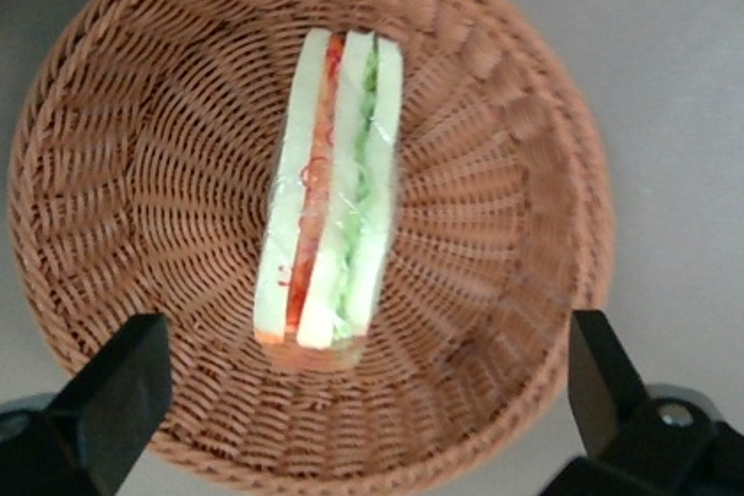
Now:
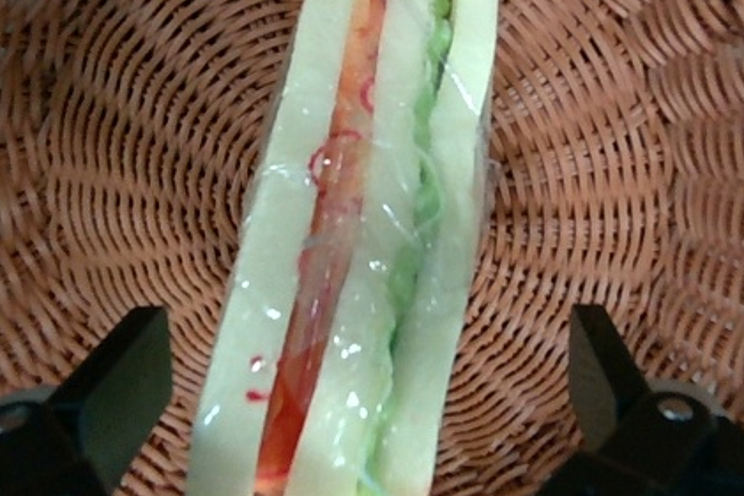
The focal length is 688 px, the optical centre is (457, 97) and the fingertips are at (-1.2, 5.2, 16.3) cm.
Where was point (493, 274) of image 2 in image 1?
[418, 241]
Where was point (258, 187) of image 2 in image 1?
[275, 189]
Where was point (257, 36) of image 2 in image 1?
[263, 105]
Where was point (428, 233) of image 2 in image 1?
[365, 206]
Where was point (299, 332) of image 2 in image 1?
[301, 254]
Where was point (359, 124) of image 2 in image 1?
[326, 153]
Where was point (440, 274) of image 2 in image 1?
[372, 225]
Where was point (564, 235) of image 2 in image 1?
[459, 214]
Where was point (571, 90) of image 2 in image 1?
[455, 125]
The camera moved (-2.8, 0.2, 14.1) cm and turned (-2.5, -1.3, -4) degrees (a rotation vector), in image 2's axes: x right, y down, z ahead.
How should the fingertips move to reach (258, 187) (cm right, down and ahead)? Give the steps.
In image 1: (275, 189)
Lens distortion: small
Corrected for the turn = (275, 189) rotated by (2.5, 1.3, 4) degrees = (288, 146)
Shift in y = 146 - 187 = -41 px
Pixels from centre = 146 - 97 = 49 px
Depth = (focal length × move down - pixels from centre × move ahead) / shift = (688 × 0.2 - 49 × 14.1) / (-41) = (137.6 - 690.9) / (-41) = -553.3 / (-41) = 13.5 cm
Right of the camera = (x - centre x) × depth / focal length = (258 - 457) × 13.5 / 688 = -3.9 cm
Down from the camera = (y - centre y) × depth / focal length = (187 - 97) × 13.5 / 688 = 1.8 cm
From the fingertips = (right, down, depth) - fingertips = (-3.9, 1.8, 13.5) - (-1.2, 5.2, 16.3) = (-2.7, -3.4, -2.8) cm
If I closed now, would that point be between the fingertips? no
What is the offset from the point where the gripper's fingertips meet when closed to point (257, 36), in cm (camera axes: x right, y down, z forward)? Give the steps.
In image 1: (263, 105)
Lens distortion: small, but the parallax is too slight for a reliable depth
Depth by eye ≈ 22.3 cm
Right of the camera = (x - centre x) × depth / focal length = (257 - 457) × 22.3 / 688 = -6.5 cm
Down from the camera = (y - centre y) × depth / focal length = (36 - 97) × 22.3 / 688 = -2.0 cm
From the fingertips = (right, down, depth) - fingertips = (-6.5, -2.0, 22.3) - (-1.2, 5.2, 16.3) = (-5.3, -7.2, 6.0) cm
If I closed now, would that point be between the fingertips? no
